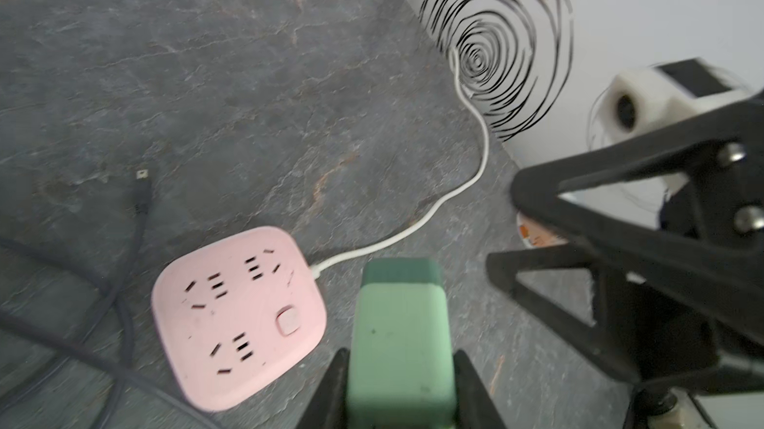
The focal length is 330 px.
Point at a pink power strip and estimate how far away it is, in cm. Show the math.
Position in the image: (238, 302)
Endpoints: (207, 246), (270, 382)
Size in pixels = √((270 − 207)² + (382 − 246)²) = 150 px
Real size ≈ 9.7 cm
Depth = focal length × real size ÷ size in pixels = 330 × 9.7 ÷ 150 = 21.3 cm
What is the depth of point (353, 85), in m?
0.43
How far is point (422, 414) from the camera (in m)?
0.07
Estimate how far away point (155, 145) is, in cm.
27.1
